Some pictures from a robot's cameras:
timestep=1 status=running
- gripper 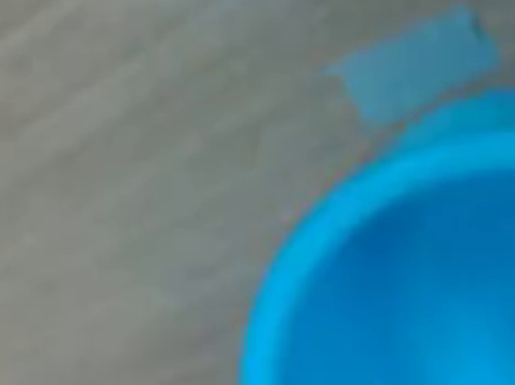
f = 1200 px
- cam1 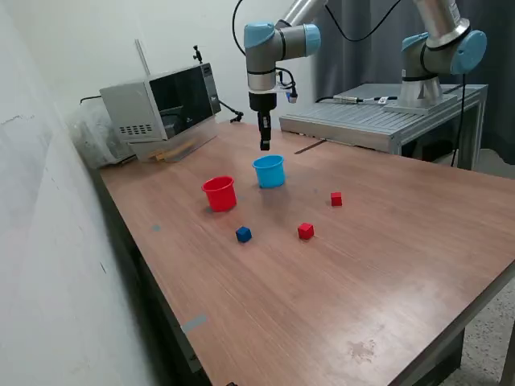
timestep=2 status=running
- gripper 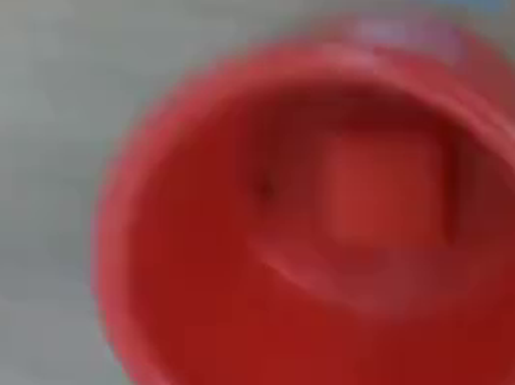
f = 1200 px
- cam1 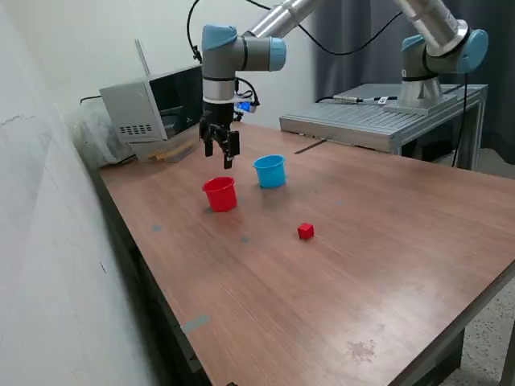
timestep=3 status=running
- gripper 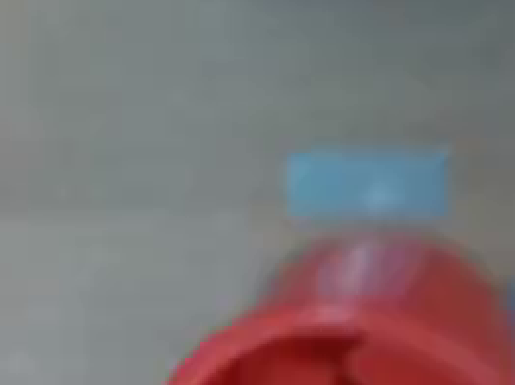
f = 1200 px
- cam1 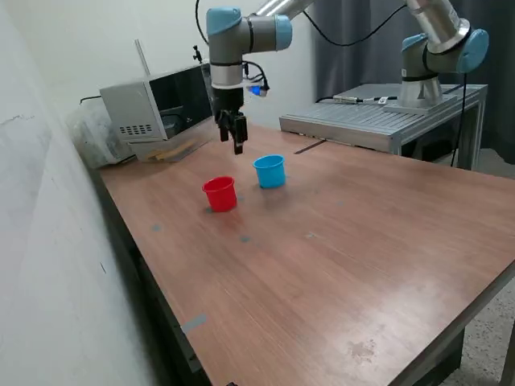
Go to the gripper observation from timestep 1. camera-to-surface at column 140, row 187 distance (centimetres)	28.9
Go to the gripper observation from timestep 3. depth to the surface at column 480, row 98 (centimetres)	31.3
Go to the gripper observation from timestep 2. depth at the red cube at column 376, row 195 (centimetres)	28.4
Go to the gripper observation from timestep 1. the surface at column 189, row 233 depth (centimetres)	29.0
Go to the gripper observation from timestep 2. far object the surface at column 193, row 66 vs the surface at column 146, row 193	surface at column 193, row 66
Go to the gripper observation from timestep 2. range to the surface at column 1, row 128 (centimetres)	31.7
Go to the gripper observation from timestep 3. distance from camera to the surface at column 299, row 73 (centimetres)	32.2
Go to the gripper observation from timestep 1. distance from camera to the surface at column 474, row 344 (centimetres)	27.4
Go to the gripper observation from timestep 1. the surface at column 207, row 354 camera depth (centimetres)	29.8
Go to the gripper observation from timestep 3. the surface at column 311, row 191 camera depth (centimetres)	33.2
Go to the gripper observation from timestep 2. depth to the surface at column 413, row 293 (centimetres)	29.4
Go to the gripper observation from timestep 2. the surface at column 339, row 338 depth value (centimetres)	28.8
